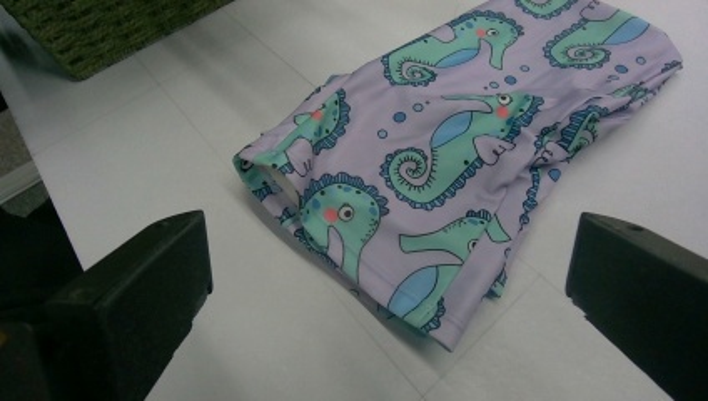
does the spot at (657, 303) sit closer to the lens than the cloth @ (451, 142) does yes
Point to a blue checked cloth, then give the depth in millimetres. I'd need a view that shows the blue checked cloth, and this one doesn't.
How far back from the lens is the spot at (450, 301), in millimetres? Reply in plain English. The spot at (450, 301) has a depth from the camera of 176mm.
